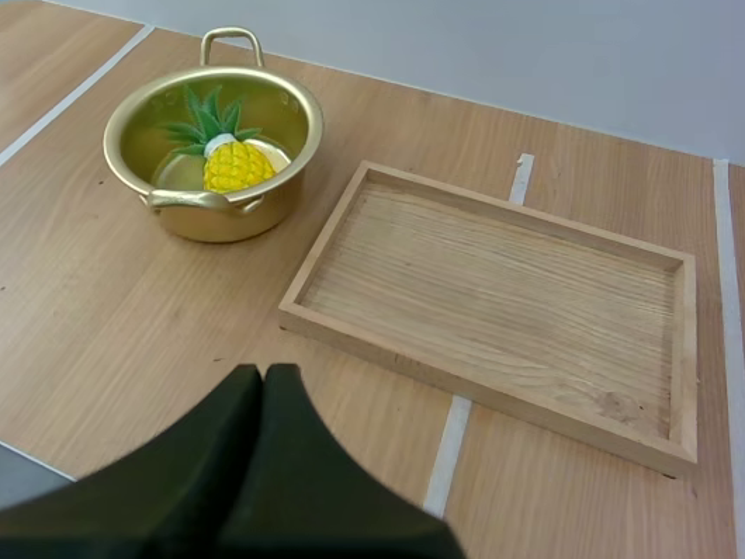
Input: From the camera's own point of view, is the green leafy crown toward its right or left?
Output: left
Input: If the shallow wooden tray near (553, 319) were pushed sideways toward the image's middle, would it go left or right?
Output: left
